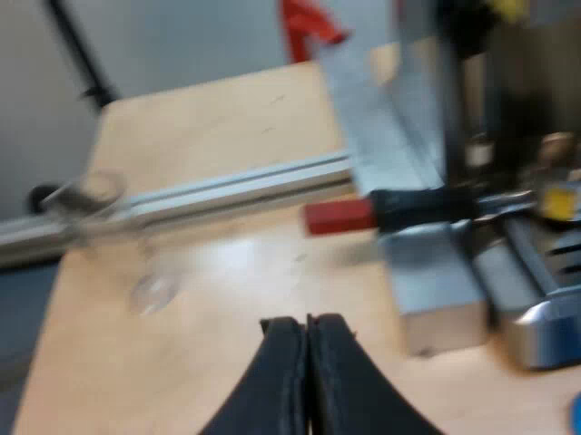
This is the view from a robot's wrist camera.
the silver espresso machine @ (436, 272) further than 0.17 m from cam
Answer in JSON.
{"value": true}
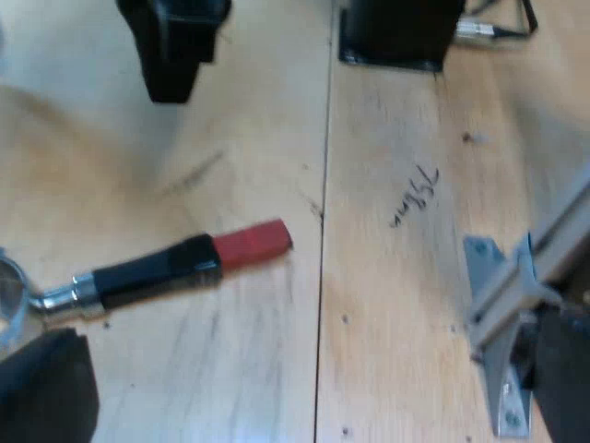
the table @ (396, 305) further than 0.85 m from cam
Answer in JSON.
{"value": false}
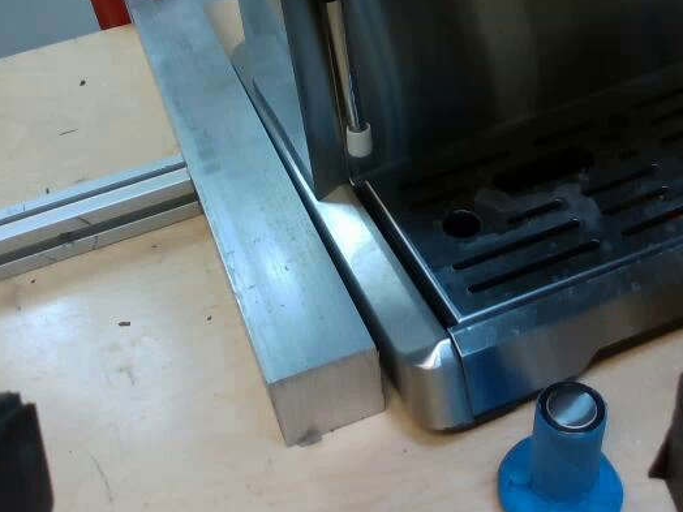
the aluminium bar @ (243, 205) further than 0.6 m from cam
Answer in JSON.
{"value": false}
